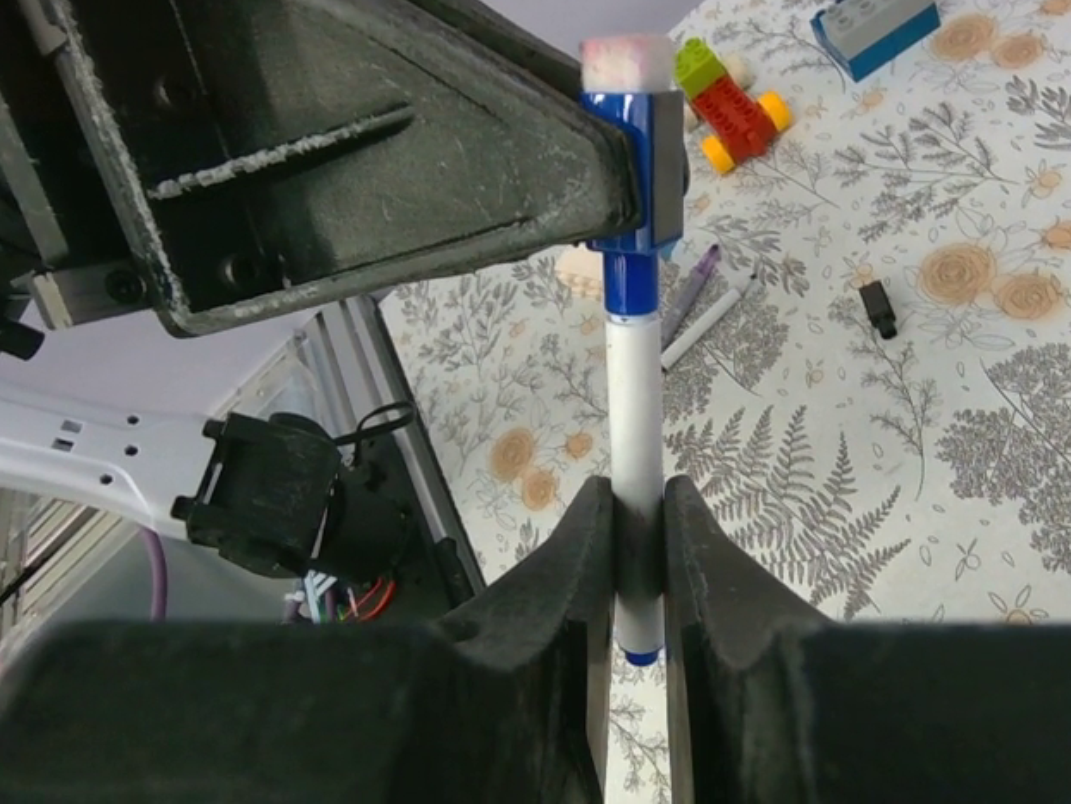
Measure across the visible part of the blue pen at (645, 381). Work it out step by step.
True size ≈ 10.4 cm
Edges: (629, 36), (659, 655)
Size in pixels = √((659 − 629)² + (655 − 36)²) = 620 px
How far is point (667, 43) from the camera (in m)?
0.103
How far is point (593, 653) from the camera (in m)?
0.091
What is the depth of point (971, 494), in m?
0.351
